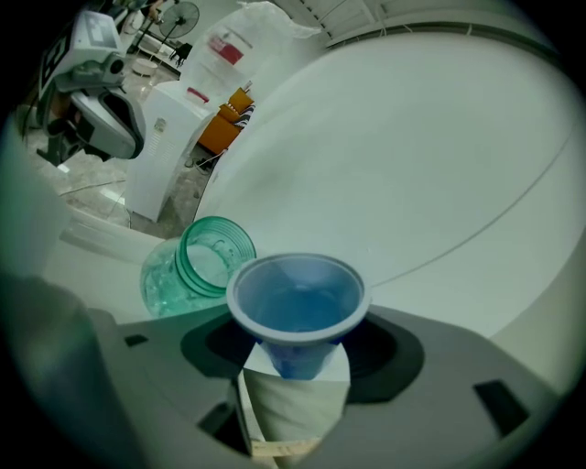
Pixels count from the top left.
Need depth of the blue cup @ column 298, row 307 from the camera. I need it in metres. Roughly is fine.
~0.10 m
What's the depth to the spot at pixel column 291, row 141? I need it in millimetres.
~368 mm
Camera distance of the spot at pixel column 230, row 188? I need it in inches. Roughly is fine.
~23 in
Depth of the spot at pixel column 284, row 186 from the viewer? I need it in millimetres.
~294 mm
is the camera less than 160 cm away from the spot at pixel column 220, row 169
yes
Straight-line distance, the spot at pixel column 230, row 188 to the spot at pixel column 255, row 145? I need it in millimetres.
~263 mm
